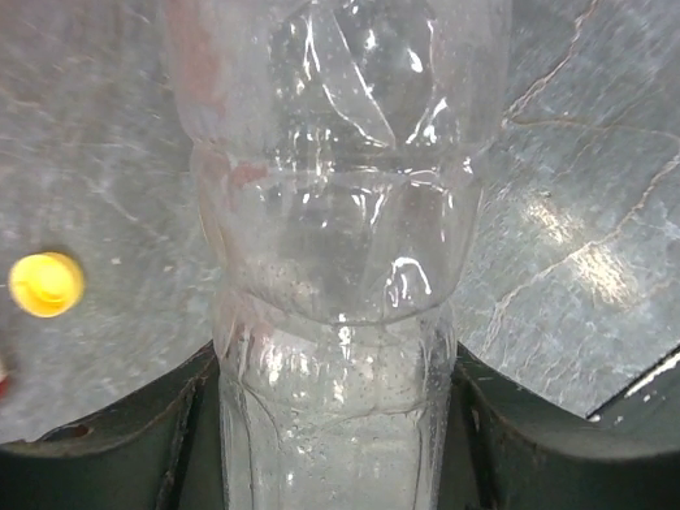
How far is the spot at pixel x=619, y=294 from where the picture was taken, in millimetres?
236 mm
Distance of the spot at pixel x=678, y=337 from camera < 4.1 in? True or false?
false
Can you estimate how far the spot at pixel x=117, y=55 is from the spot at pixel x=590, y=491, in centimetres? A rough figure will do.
25 cm
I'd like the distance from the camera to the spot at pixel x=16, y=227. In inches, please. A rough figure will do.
10 in
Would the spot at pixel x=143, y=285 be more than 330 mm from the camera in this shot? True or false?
false
